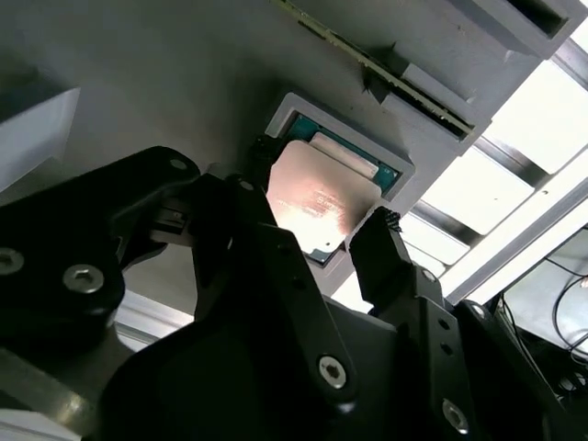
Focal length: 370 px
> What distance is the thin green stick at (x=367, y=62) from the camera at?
11.0 cm
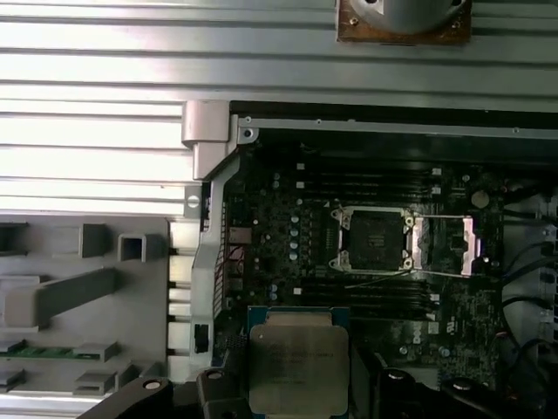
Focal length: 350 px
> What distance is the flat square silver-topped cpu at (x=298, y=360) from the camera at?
14.7 cm
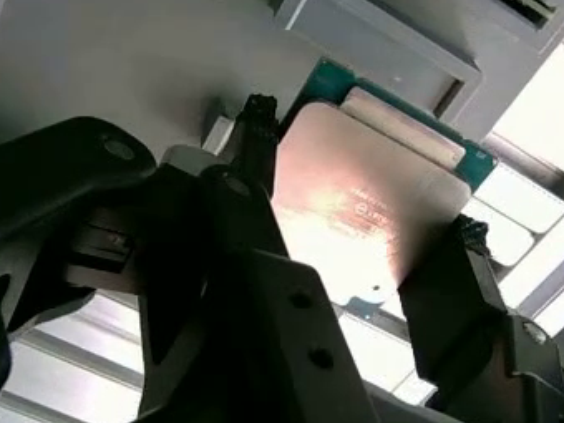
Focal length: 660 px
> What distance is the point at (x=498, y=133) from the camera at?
21.0 cm
